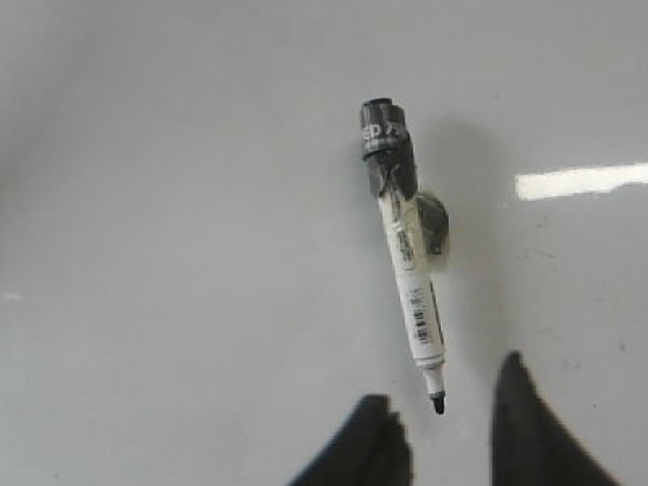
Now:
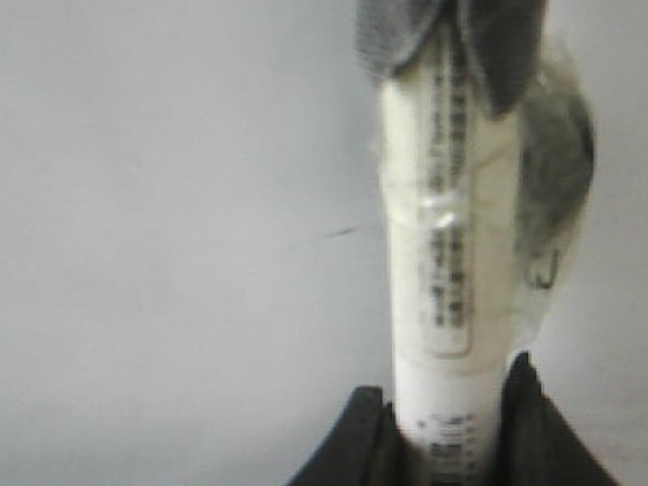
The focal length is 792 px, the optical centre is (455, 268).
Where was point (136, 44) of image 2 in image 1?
[339, 192]
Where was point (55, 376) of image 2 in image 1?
[305, 313]
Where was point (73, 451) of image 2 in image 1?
[309, 344]
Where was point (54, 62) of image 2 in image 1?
[313, 200]
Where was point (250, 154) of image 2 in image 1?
[374, 223]
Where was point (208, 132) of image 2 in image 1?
[360, 217]
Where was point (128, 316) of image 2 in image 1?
[332, 286]
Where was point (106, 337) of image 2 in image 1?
[324, 295]
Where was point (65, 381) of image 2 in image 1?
[308, 314]
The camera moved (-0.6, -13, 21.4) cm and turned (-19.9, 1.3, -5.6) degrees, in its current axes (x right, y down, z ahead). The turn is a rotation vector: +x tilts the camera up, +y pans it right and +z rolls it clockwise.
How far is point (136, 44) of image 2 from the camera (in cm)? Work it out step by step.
Match in image 1: (339, 192)
Lens distortion: small
With the camera's turn undone = (339, 192) rotated by (19.9, -1.3, 5.6) degrees = (331, -122)
Disparity in x = 331 - 136 = 195 px
Pixels from centre = 331 - 455 = -124 px
Depth = (focal length × move right - pixels from centre × move ahead) / disparity = (792 × (-0.6) - (-124) × 21.4) / 195 = (-475.2 - (-2653.6)) / 195 = 2178.4 / 195 = 11.2 cm
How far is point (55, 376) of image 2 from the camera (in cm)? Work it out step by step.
Match in image 1: (305, 313)
Lens distortion: small
With the camera's turn undone = (305, 313) rotated by (19.9, -1.3, 5.6) degrees = (289, 14)
Disparity in y = 14 - 376 = -362 px
Pixels from centre = 14 - 268 = -254 px
Depth = (focal length × move down - pixels from centre × move ahead) / disparity = (792 × (-13) - (-254) × 21.4) / (-362) = (-10296 - (-5435.6)) / (-362) = -4860.4 / (-362) = 13.4 cm
